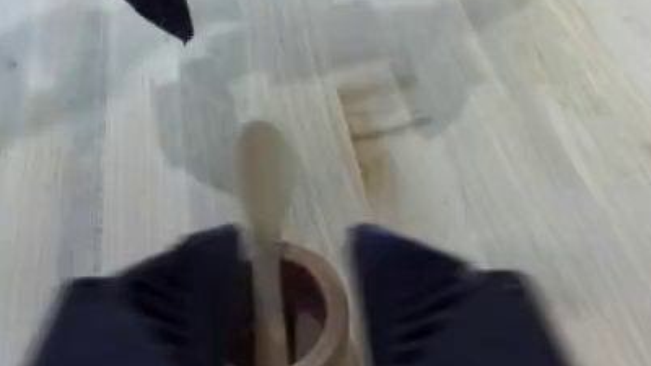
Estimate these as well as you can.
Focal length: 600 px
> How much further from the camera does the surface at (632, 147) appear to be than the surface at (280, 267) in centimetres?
9 cm
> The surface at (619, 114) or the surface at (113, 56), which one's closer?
the surface at (619, 114)
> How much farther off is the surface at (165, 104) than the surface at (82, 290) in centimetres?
20 cm
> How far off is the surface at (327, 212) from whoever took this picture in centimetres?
30 cm
